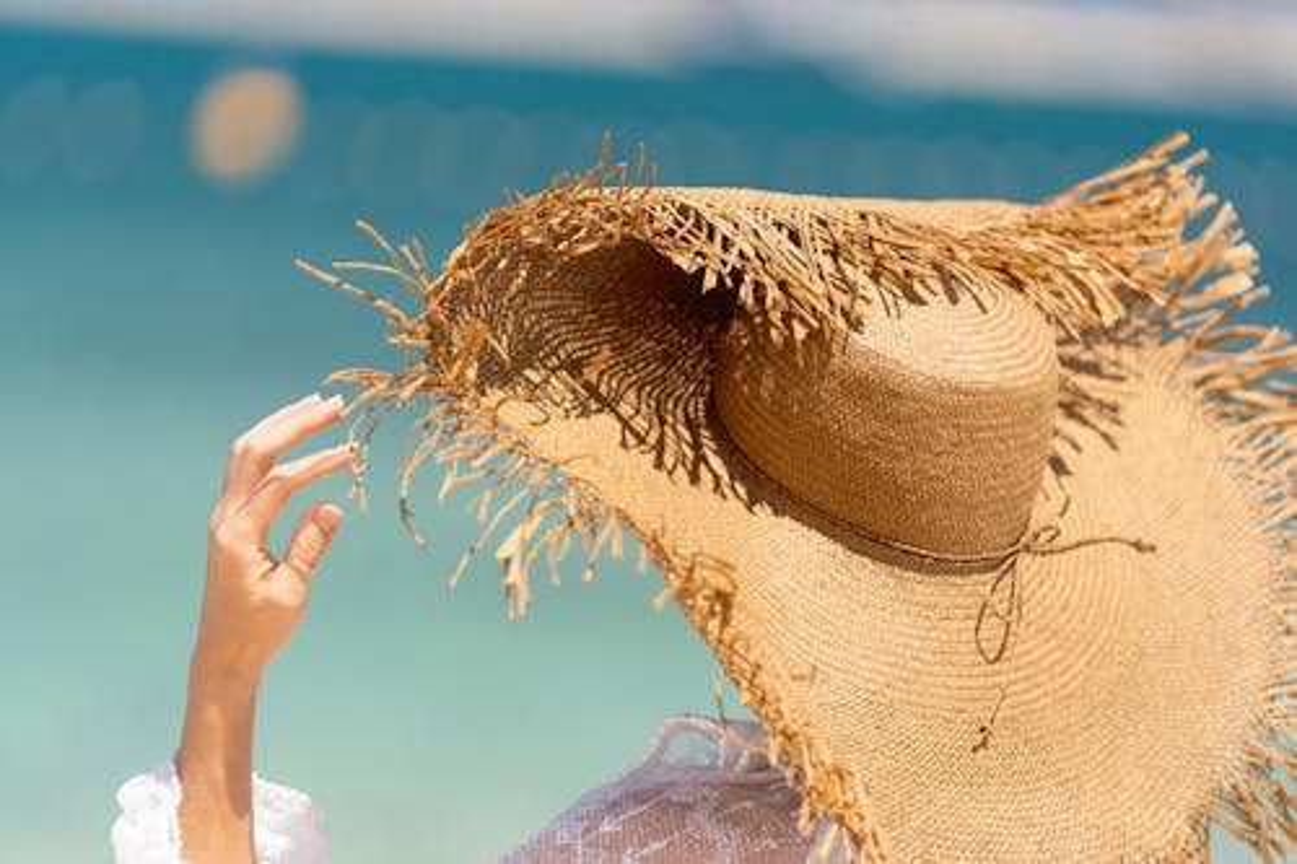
Prompt: Depth of the lace trim on sleeve @ x=162, y=821 from the viewer?
[a] 0.4 m
[b] 0.8 m
[c] 1.3 m
Response: [c] 1.3 m

Prompt: From the image, estimate how long the hat crown @ x=904, y=419 really is.
[a] 0.3 m
[b] 0.2 m
Response: [b] 0.2 m

Prompt: What's the end-to-end length of the lace trim on sleeve @ x=162, y=821?
[a] 0.2 m
[b] 0.1 m
Response: [b] 0.1 m

Prompt: What's the distance from my viewpoint to the hat crown @ x=904, y=419?
[a] 3.0 m
[b] 0.6 m
[c] 1.4 m
Response: [c] 1.4 m

